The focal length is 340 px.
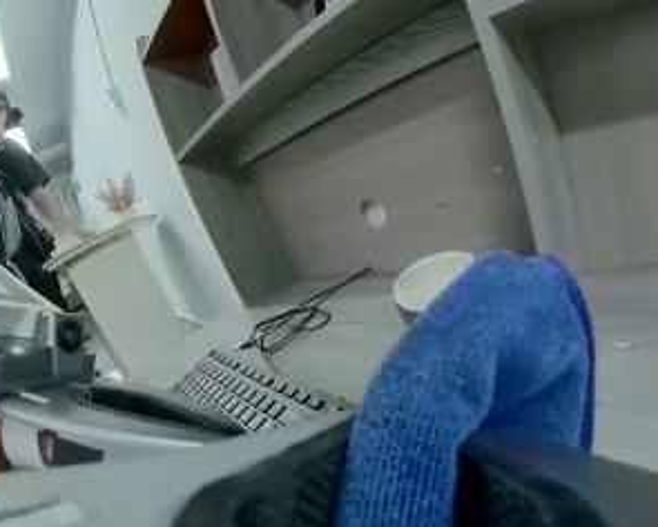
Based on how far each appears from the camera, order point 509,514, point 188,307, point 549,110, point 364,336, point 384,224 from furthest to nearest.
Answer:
point 188,307
point 384,224
point 364,336
point 549,110
point 509,514

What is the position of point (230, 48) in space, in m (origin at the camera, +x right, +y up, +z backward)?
(-0.138, 0.277, -0.396)

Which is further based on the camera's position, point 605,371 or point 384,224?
point 384,224

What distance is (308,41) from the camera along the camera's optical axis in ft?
1.002

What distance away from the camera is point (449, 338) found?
8.4 cm

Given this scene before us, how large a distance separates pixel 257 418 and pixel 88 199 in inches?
138.58

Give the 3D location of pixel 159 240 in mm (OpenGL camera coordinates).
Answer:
(-948, 122, -1839)

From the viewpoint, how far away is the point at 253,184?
0.751 m

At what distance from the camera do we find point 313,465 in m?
0.080

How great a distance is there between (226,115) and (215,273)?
40.28 inches

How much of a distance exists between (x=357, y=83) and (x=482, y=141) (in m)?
0.186

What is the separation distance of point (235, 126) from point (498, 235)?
472mm

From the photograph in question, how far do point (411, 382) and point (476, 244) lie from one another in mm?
393

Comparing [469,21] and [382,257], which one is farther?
[382,257]

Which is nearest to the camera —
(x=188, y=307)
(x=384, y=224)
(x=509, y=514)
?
(x=509, y=514)

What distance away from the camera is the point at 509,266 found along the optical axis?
0.301 ft

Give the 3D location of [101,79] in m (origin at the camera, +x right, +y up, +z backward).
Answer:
(-1.263, 0.950, -1.557)

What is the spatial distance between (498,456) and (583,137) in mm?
341

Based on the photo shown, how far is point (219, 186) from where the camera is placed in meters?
0.714

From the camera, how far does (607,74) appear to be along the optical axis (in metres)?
0.223

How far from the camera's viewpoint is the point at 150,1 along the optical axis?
2.918 ft

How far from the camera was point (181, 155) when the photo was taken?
2.075 ft

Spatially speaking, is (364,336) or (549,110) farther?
(364,336)
